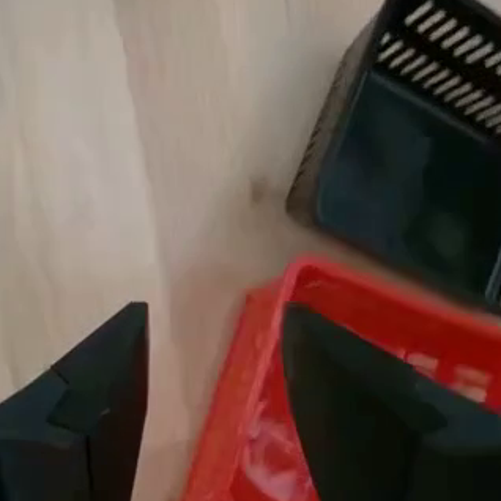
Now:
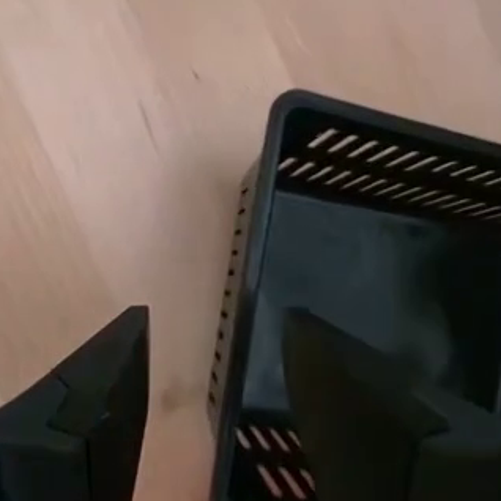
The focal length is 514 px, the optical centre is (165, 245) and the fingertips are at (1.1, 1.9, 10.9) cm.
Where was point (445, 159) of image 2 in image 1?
[498, 49]
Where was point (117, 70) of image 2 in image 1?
out of view
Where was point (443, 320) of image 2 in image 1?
[461, 219]
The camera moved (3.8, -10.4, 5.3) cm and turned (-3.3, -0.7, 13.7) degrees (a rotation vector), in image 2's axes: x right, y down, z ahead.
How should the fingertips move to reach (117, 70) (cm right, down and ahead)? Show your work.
Same point in image 1: out of view, so can't triangulate
Depth by eye ≈ 17.9 cm
Right of the camera = (x - centre x) × depth / focal length = (117 - 165) × 17.9 / 514 = -1.7 cm
Down from the camera = (y - centre y) × depth / focal length = (70 - 245) × 17.9 / 514 = -6.1 cm
Offset = (right, down, depth) - fingertips = (-1.7, -6.1, 17.9) - (1.1, 1.9, 10.9) = (-2.8, -8.0, 7.0) cm
If I closed now, would that point be between the fingertips? no
